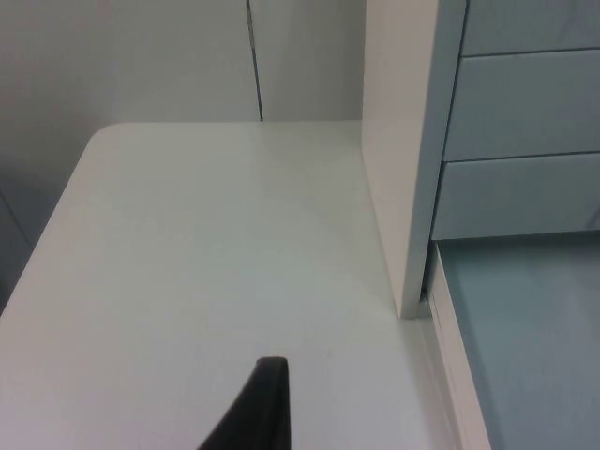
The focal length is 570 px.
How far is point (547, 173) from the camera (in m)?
0.399
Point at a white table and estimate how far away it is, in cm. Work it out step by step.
Location: (215, 262)
Edge pixels: (18, 285), (388, 285)
Apparent size = 388 - 18 = 370 px
True size ≈ 35.3 cm
Distance = focal length · true size / apparent size = 570 · 35.3 / 370 = 54.4 cm
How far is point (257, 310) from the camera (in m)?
0.523
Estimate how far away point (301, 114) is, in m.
0.733
